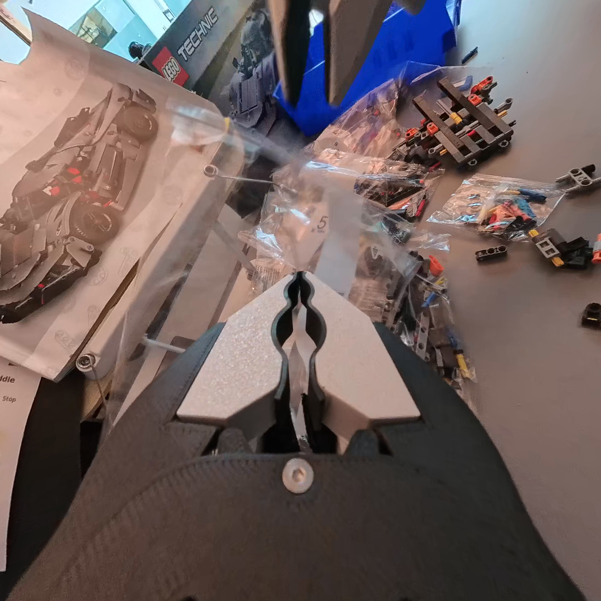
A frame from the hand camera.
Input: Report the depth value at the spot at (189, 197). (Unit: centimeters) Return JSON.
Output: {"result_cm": 22.5}
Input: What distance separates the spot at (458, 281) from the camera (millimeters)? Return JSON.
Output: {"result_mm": 242}
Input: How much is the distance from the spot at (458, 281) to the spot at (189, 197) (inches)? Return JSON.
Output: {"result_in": 10.3}
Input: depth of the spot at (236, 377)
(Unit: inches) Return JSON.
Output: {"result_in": 2.9}
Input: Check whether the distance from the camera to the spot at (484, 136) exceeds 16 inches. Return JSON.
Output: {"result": false}
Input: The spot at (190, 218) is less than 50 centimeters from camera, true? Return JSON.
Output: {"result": true}
